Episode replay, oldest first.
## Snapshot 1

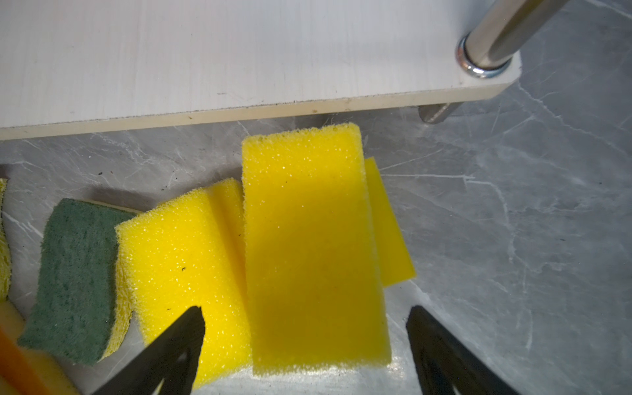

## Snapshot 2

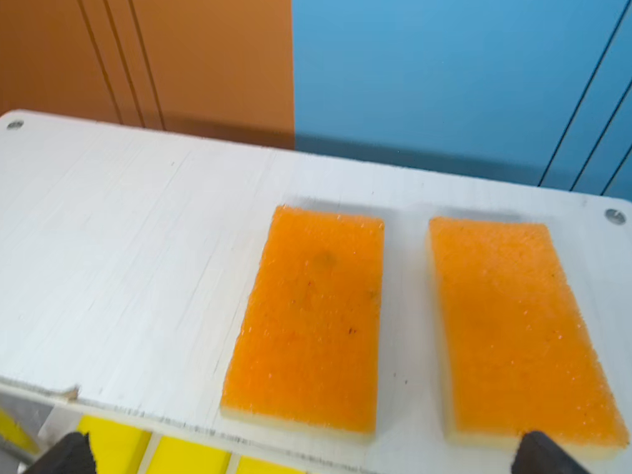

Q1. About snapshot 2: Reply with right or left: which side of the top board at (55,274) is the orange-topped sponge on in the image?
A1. right

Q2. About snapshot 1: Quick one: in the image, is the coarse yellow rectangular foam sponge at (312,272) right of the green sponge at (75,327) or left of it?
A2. right

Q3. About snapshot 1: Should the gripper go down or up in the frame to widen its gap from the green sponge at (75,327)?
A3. up

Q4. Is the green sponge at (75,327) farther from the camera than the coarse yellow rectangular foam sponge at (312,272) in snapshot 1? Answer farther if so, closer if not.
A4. farther

